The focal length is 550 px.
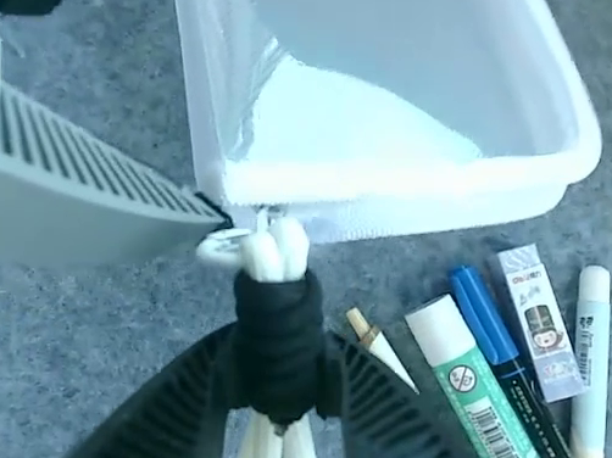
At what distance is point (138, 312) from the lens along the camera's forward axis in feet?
0.705

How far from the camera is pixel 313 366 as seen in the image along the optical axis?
116mm

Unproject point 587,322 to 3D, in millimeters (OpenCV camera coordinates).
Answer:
(111, 37, 216)

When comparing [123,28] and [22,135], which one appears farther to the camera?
[123,28]

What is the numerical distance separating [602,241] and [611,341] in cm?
4.2

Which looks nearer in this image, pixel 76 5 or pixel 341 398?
pixel 341 398

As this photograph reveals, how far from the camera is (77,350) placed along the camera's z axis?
0.211 metres

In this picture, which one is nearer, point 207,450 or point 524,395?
point 207,450

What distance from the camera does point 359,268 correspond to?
8.79 inches

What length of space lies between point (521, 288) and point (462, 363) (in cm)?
3.9

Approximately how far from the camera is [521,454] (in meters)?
0.197

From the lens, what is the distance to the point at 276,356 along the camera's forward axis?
11.3 cm

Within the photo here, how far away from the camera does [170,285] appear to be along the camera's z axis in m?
0.218

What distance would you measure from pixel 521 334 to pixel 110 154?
0.170 metres

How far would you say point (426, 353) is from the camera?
0.684ft

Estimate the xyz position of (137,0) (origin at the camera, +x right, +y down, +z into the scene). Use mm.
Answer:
(-73, -98, 240)

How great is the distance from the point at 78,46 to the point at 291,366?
184 millimetres

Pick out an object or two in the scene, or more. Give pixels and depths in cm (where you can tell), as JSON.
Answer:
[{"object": "white pen", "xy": [589, 370], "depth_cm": 21.2}, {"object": "green-and-white glue stick", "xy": [479, 405], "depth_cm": 20.0}, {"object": "small white eraser", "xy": [538, 323], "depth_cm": 21.0}, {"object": "zip pull cord", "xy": [271, 252]}]
